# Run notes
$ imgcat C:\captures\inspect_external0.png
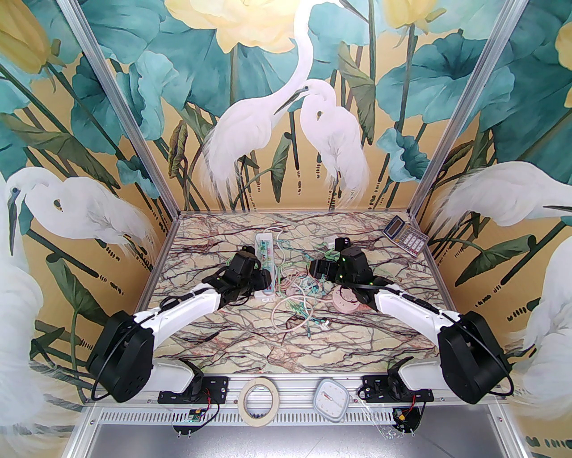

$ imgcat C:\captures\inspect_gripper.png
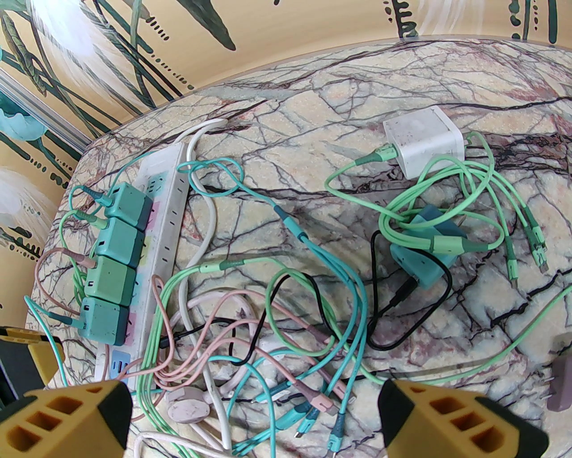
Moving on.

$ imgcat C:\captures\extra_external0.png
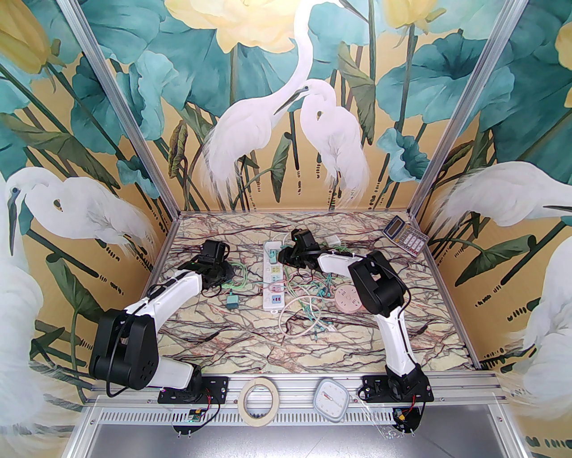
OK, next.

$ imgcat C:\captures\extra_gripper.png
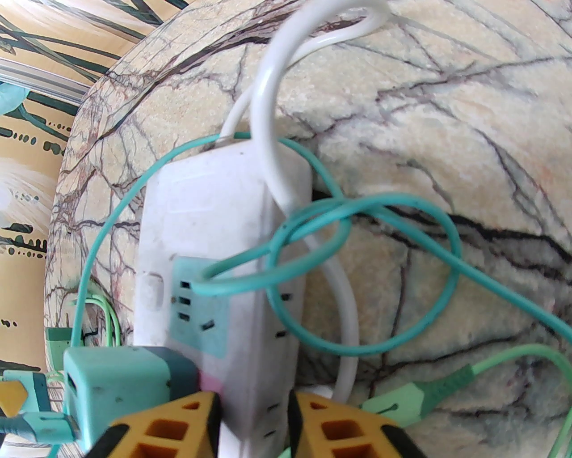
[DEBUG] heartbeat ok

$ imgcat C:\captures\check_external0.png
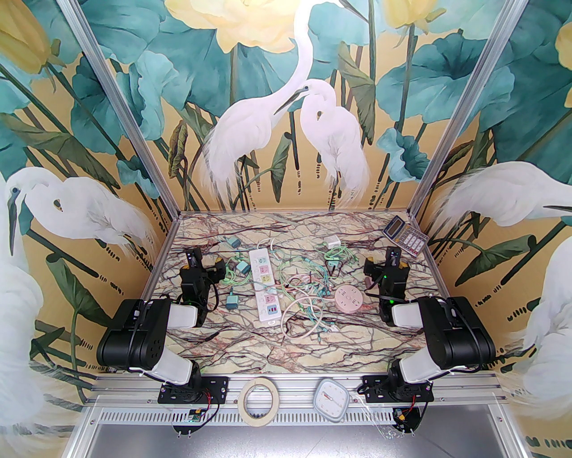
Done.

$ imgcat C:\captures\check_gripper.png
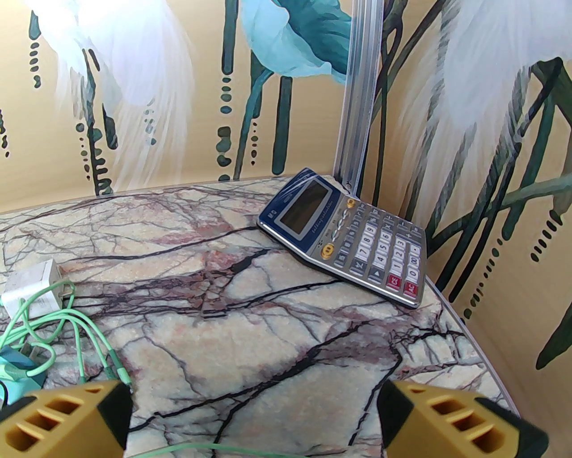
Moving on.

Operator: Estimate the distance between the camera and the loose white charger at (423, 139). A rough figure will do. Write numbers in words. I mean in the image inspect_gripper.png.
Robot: eight inches
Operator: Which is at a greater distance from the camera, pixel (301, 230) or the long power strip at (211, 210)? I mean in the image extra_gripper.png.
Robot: the long power strip at (211, 210)
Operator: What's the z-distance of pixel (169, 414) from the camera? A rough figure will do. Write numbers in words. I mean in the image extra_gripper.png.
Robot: three inches
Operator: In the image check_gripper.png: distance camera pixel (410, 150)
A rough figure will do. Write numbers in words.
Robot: fourteen inches
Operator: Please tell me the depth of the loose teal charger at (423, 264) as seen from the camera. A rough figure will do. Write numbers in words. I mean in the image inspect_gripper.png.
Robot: seven inches
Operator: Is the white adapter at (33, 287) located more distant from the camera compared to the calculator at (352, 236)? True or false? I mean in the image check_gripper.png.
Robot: false
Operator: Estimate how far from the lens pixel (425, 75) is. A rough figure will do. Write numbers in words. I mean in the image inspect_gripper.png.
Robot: ten inches
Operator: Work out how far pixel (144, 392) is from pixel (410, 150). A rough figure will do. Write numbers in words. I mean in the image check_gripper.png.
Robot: sixteen inches
